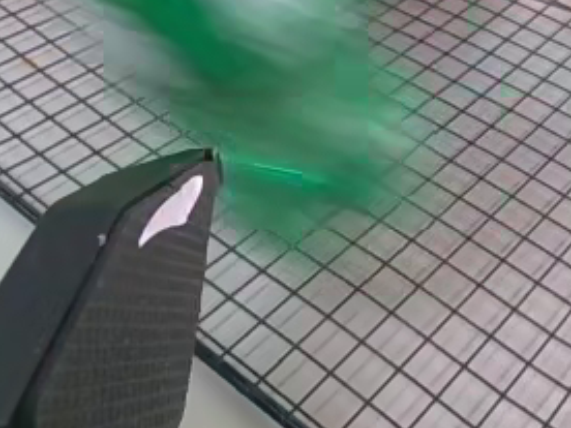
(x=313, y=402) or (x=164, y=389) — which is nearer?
(x=164, y=389)

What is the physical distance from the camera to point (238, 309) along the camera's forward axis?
24.6cm

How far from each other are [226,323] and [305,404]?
0.113 feet

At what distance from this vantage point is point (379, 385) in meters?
0.228

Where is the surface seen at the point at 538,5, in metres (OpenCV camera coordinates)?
(0.115, -0.095, 0.354)

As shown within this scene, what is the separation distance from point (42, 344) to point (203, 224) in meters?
0.037

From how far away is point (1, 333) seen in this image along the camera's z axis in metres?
0.067

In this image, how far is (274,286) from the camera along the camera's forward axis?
25.1cm

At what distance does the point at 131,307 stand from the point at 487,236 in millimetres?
202

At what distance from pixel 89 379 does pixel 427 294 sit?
18.8 cm

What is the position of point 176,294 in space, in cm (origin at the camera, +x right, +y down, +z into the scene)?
(-1.1, 0.8, 8.9)

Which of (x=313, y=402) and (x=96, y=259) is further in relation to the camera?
(x=313, y=402)

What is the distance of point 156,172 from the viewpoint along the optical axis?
0.295ft

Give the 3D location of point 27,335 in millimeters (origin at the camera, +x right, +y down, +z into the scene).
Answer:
(-19, 9, 66)

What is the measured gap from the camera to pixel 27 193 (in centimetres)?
27.7

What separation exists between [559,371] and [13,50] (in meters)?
0.235

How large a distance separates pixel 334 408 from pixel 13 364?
0.168m

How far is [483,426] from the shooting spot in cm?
21.9

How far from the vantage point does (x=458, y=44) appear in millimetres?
336

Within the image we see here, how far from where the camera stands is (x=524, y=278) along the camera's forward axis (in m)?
0.251
